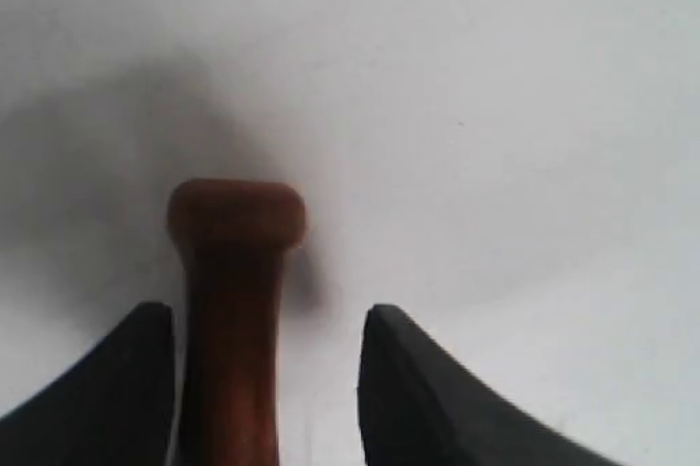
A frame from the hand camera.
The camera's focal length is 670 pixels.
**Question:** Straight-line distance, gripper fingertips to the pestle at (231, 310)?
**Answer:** 1.7 centimeters.

